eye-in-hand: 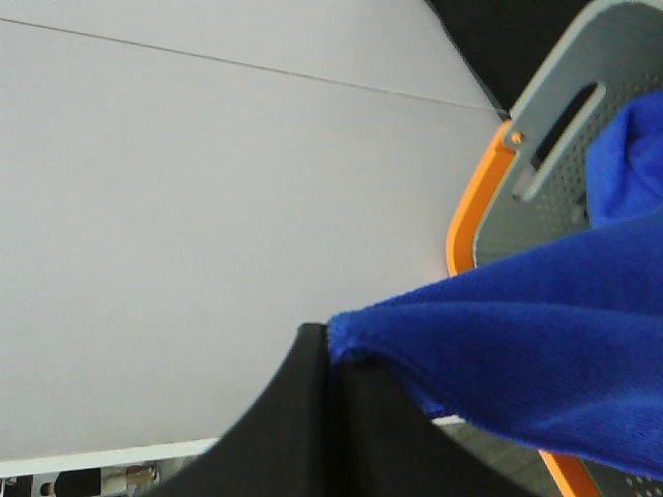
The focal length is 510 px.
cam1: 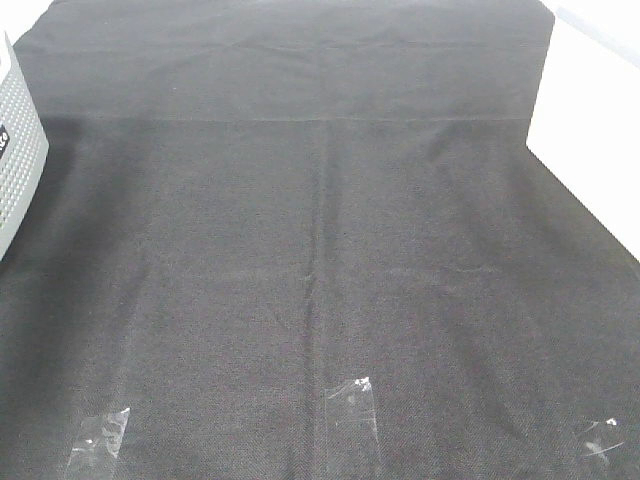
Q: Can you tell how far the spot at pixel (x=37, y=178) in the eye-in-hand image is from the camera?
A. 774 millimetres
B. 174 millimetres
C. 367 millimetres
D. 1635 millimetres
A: C
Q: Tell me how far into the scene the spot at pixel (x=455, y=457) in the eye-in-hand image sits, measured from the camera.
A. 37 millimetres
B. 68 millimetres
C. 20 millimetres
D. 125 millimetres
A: B
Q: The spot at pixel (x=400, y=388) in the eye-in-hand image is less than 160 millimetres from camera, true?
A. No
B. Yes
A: B
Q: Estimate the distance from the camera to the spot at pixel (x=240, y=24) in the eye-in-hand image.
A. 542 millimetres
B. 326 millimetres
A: A
